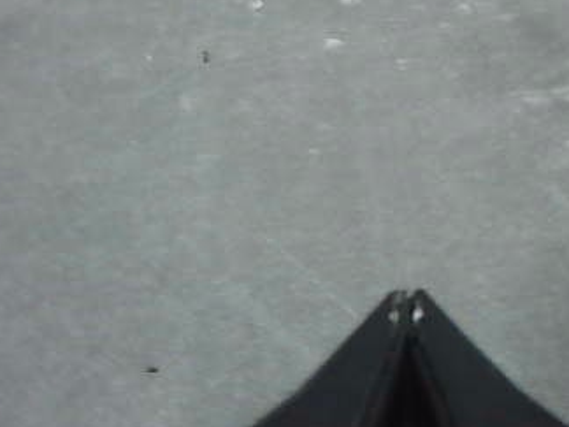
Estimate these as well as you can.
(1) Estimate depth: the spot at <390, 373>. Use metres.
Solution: 0.107 metres
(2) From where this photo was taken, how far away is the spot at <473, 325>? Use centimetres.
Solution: 28.9 centimetres
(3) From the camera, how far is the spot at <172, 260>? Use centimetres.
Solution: 33.5 centimetres
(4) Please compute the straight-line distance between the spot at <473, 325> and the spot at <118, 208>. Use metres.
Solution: 0.167 metres
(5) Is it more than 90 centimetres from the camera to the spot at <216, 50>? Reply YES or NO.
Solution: NO
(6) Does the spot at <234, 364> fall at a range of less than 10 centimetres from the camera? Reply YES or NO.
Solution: NO
